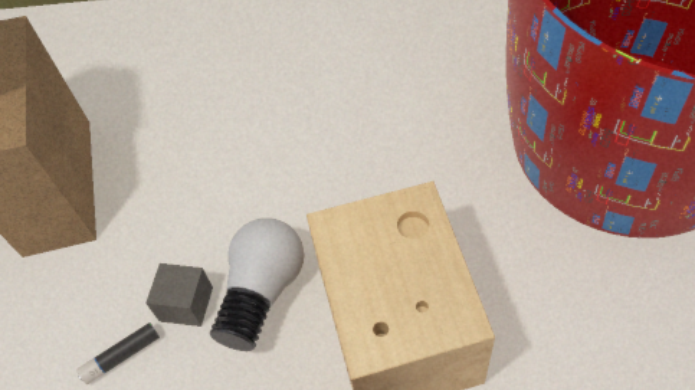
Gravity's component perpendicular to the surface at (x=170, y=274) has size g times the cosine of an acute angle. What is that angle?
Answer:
Around 0°.
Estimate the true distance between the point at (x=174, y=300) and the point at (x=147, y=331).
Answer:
Around 1.0 inches.
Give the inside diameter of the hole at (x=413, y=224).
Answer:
Around 0.6 inches.
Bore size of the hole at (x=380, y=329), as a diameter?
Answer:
Around 0.3 inches.
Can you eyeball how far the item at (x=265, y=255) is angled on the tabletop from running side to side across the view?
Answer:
Around 73°.
